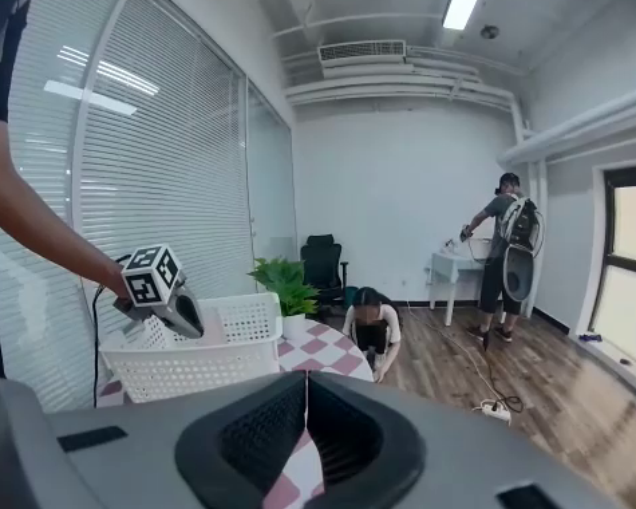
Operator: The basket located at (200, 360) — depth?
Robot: 26.5 centimeters.
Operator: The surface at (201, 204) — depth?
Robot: 97.5 centimeters.
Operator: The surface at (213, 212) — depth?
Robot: 107.0 centimeters.
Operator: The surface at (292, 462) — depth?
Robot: 24.8 centimeters.
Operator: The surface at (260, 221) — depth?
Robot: 163.7 centimeters.
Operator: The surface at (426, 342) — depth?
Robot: 175.0 centimeters.
